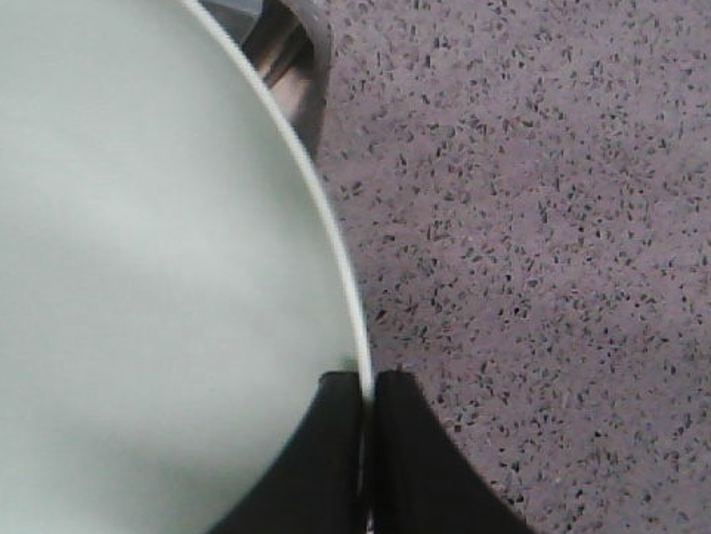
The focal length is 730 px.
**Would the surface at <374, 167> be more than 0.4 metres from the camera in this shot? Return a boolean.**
false

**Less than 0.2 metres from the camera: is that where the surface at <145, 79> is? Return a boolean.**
true

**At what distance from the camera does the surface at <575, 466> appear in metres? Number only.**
0.21

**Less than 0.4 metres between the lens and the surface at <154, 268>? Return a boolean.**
true

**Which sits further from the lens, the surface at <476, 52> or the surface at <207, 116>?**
surface at <476, 52>

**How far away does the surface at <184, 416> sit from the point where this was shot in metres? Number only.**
0.15

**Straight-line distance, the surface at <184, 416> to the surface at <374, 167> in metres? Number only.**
0.08

